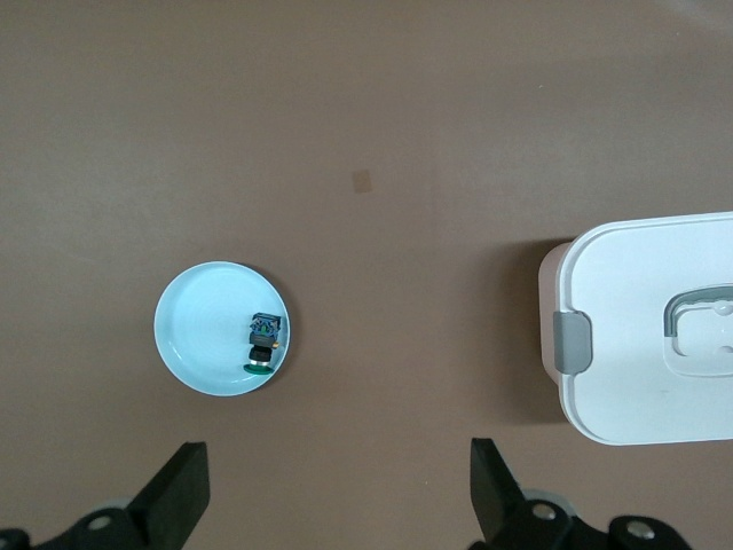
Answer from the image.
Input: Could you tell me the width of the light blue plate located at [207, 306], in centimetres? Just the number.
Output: 18.3
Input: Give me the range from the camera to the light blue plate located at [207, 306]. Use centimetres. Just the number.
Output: 61.0
